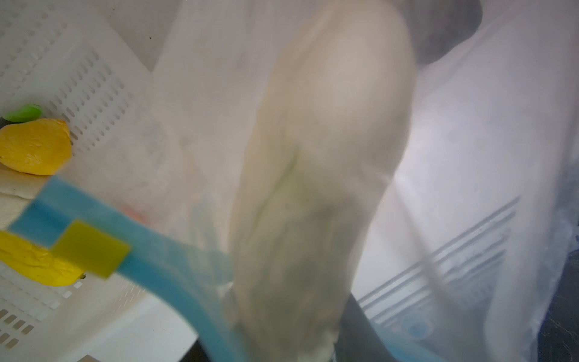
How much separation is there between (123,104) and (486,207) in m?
0.47

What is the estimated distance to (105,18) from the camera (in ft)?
0.66

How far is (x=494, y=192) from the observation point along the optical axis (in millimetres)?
268

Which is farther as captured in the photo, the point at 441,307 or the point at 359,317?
the point at 441,307

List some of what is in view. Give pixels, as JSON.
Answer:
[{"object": "pale cucumber", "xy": [313, 188]}]

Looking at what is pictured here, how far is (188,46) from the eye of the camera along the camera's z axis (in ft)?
0.69

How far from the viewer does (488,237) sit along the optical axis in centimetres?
29.1

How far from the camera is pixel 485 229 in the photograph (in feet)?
0.94

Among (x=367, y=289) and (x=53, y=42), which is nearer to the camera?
(x=53, y=42)

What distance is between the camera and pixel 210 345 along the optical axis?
2.39 inches

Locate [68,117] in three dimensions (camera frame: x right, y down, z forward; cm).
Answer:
(-25.5, -6.9, 23.2)

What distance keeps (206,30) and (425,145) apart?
27.4 cm

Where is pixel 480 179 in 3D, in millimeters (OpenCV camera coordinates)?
(250, -2, 262)

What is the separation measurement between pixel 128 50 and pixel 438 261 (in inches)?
18.62

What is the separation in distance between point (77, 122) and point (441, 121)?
0.42m

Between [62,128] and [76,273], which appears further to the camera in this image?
[76,273]

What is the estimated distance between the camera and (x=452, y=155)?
0.823 ft

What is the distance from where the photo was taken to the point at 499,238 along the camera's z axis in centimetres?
29.1
